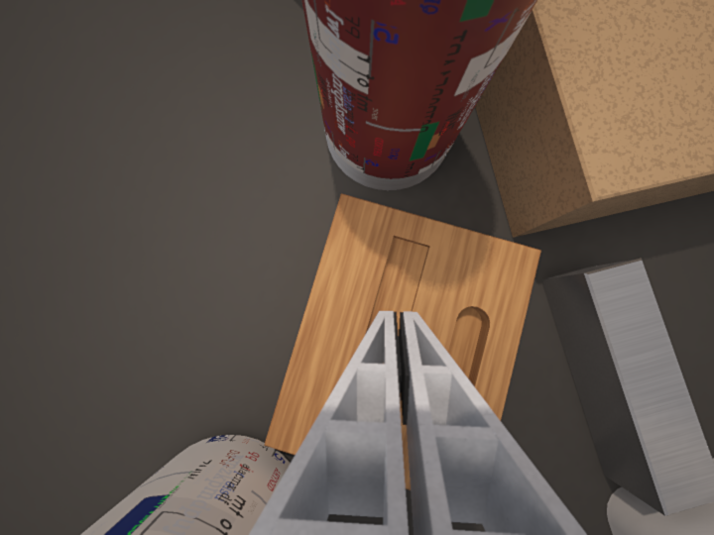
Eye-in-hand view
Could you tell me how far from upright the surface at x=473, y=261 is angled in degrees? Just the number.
90

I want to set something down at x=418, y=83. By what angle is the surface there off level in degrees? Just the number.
90

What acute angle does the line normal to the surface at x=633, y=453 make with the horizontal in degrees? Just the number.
0

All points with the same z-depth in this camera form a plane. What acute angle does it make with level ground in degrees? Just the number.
6

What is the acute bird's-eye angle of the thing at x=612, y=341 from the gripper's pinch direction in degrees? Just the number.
74

